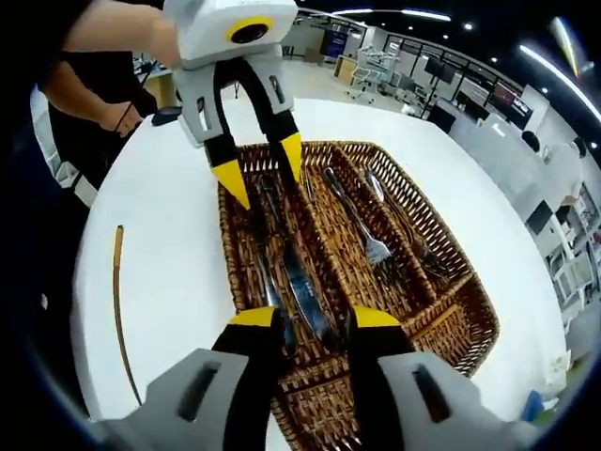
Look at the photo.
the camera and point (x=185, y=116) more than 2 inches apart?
yes
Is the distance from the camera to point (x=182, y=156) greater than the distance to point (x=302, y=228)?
yes
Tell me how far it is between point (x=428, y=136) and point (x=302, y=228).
about 26.0 inches
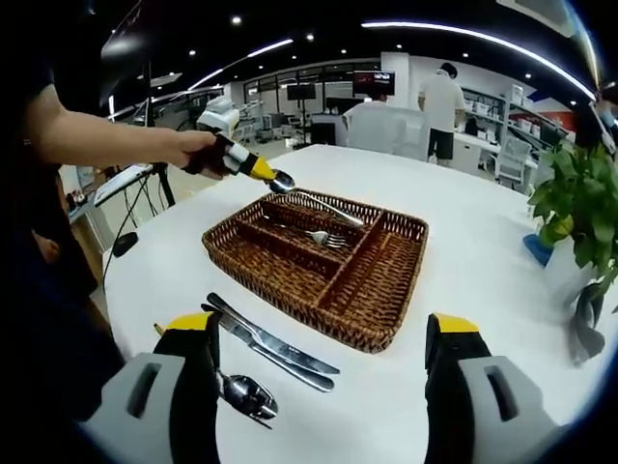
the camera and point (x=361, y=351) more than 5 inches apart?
yes
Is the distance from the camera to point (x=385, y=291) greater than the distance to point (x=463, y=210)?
no
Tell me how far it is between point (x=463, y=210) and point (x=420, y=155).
about 20.2 inches
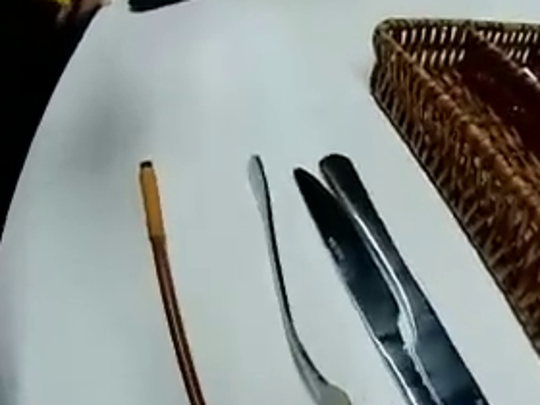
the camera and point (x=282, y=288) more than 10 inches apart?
no
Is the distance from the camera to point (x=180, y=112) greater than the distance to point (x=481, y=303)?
yes
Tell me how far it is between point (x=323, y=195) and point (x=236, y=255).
about 2.4 inches
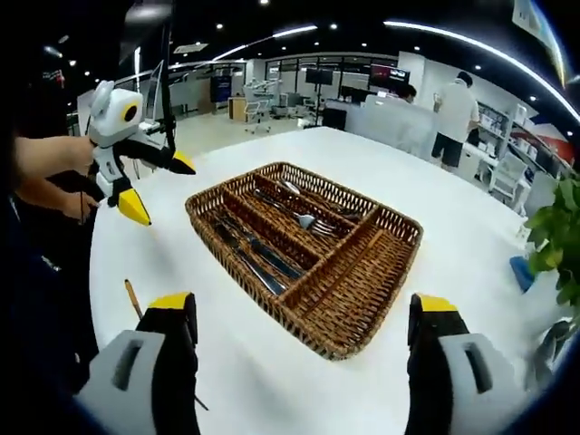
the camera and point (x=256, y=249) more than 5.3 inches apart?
yes
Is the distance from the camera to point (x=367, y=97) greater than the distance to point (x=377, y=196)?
yes
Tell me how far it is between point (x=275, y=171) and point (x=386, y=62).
about 201.6 inches
